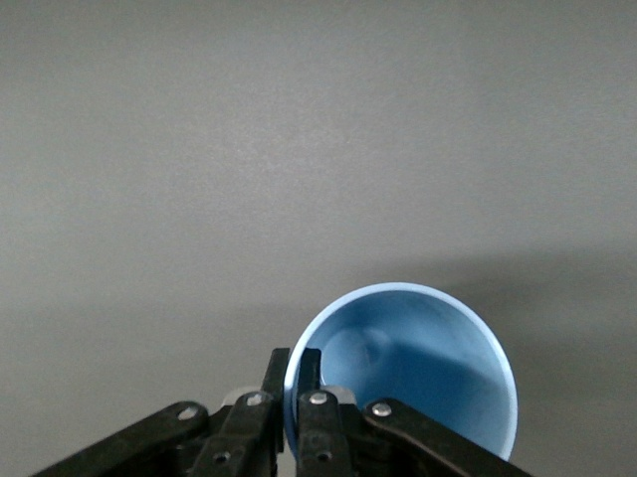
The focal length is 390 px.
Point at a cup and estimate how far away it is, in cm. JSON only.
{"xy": [403, 342], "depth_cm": 19.7}
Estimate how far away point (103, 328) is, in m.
0.284
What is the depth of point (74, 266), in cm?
28.5
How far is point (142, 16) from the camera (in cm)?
26.2
